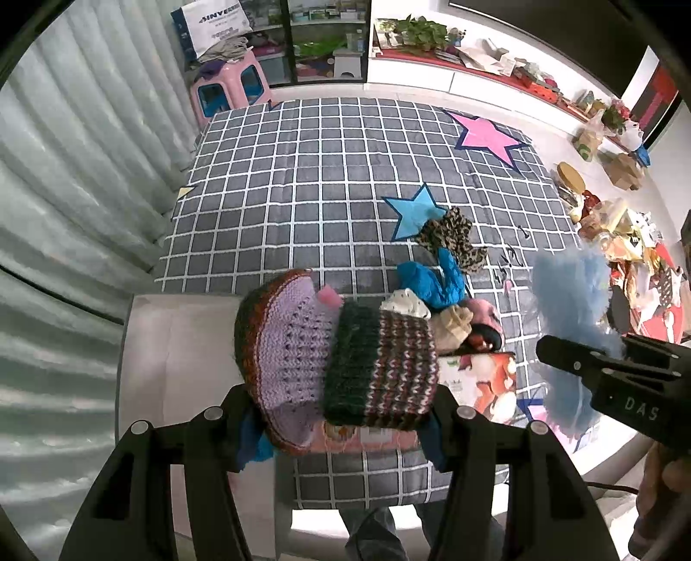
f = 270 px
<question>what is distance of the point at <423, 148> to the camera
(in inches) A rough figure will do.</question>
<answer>17 inches or so.</answer>
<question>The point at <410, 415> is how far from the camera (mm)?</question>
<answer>That's 76 millimetres.</answer>
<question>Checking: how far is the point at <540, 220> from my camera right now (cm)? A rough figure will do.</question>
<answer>It's 39 centimetres away.</answer>
